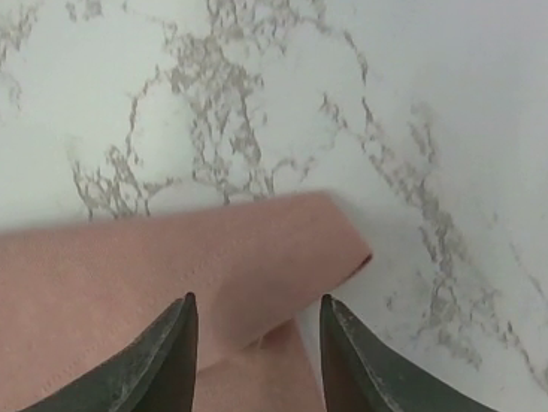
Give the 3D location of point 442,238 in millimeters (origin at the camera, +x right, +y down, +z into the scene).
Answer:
(51, 10, 178)

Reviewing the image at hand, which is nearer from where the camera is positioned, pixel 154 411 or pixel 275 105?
pixel 154 411

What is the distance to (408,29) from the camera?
184 mm

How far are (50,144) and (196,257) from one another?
0.063m

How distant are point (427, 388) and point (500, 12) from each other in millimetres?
136

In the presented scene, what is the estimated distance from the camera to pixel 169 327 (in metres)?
0.120

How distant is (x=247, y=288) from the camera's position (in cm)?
17.5

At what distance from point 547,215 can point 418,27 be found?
69 mm

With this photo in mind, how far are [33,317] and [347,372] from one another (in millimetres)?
118

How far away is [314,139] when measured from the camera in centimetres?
18.3

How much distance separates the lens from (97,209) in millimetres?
187

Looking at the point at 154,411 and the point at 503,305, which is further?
the point at 503,305

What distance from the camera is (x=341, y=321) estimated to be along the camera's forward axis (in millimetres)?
123

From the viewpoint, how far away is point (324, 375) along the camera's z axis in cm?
13.6

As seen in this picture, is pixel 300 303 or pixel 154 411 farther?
pixel 300 303

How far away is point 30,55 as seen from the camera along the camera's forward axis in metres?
0.193

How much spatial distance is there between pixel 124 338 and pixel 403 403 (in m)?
0.115

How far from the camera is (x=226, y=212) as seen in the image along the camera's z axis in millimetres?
180

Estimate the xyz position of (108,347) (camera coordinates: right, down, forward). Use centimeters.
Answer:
(-5.1, 4.3, 17.6)

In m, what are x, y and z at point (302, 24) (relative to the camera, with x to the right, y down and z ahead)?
(0.009, -0.057, 0.187)
